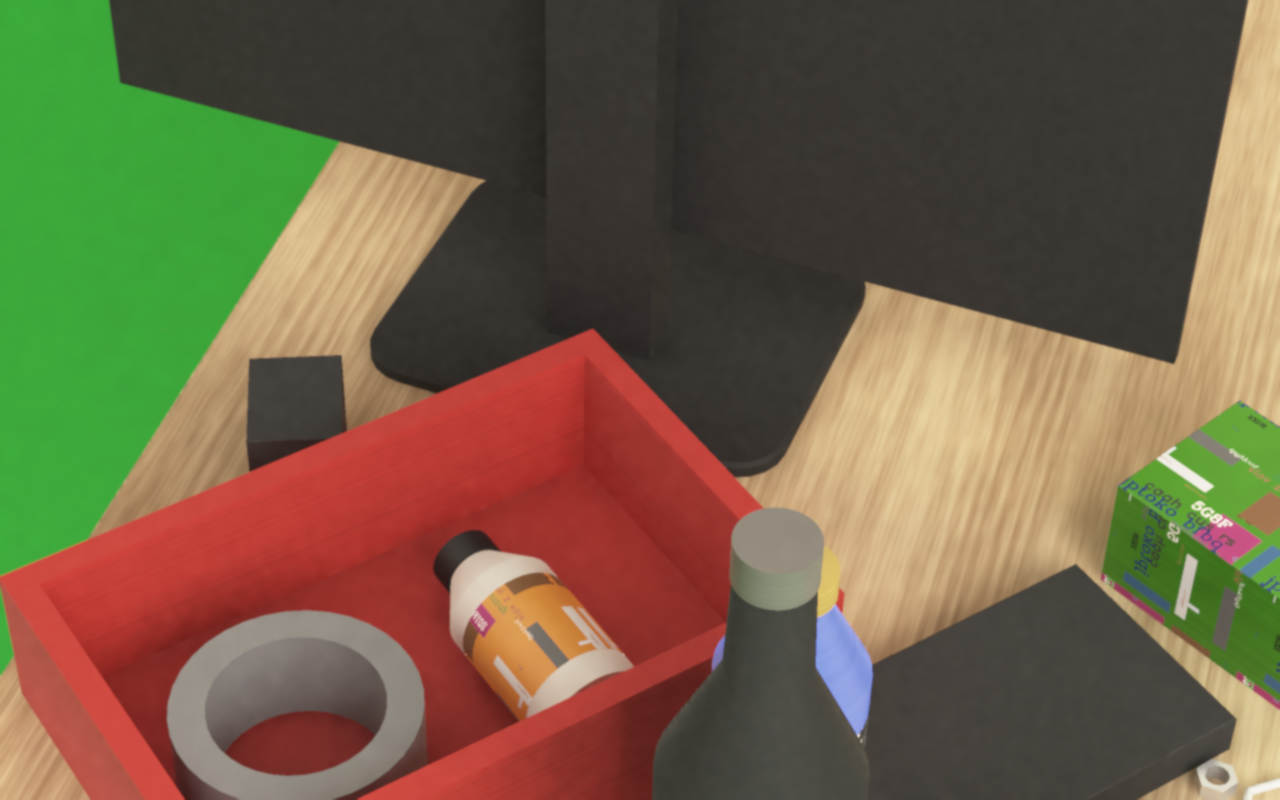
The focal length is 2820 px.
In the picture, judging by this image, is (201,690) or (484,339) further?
(484,339)

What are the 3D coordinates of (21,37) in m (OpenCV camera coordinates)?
(-0.663, -0.389, 3.027)

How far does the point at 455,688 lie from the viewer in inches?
49.41

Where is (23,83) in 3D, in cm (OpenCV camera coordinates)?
(-64.8, -33.3, 296.7)

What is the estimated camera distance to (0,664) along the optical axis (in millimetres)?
2376

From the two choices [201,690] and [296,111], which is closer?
[201,690]

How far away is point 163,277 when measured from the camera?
9.000ft

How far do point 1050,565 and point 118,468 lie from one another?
1397 mm

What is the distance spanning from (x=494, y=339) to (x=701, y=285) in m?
0.11

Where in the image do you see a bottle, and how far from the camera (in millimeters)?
(522, 626), 1214 millimeters

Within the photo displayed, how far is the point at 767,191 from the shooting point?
4.395 feet

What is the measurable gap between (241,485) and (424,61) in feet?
0.81

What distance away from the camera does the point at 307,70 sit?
4.600 ft

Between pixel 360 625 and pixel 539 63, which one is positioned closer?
pixel 360 625

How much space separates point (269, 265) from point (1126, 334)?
1.473 ft

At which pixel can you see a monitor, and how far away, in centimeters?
(748, 150), 132.8 centimeters

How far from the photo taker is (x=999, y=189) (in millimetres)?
1286

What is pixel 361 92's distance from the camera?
1.40m

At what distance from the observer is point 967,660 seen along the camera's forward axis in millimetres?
1247
